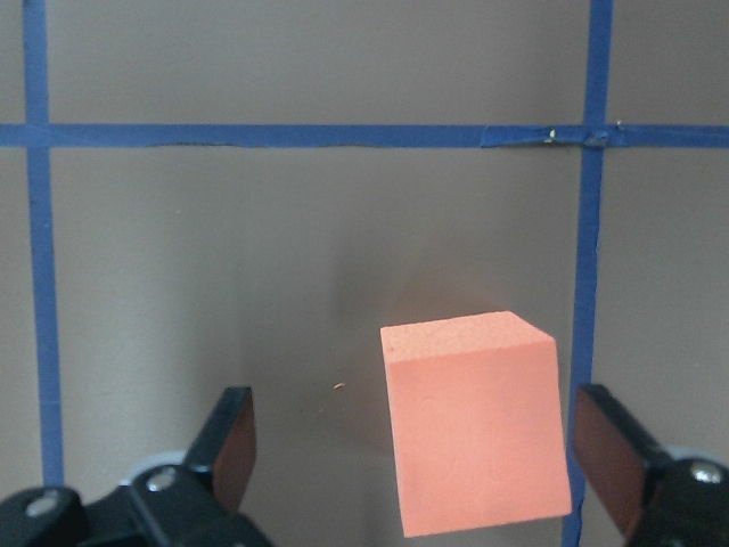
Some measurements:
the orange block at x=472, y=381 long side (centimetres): 8
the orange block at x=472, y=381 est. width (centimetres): 6
